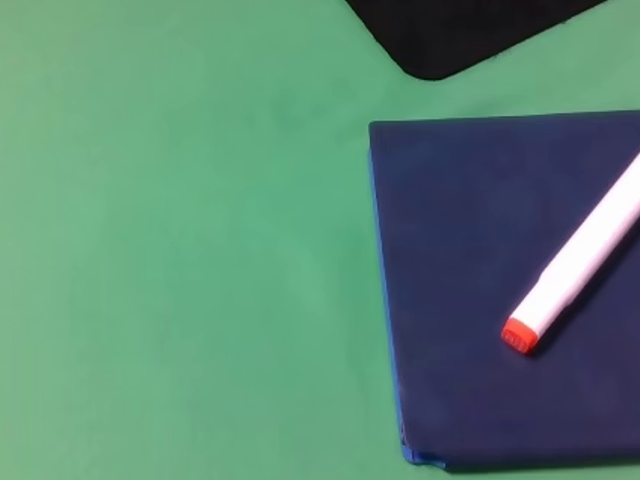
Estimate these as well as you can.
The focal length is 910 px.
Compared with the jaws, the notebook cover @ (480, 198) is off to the right.
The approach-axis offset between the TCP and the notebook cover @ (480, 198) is 0.275 metres.
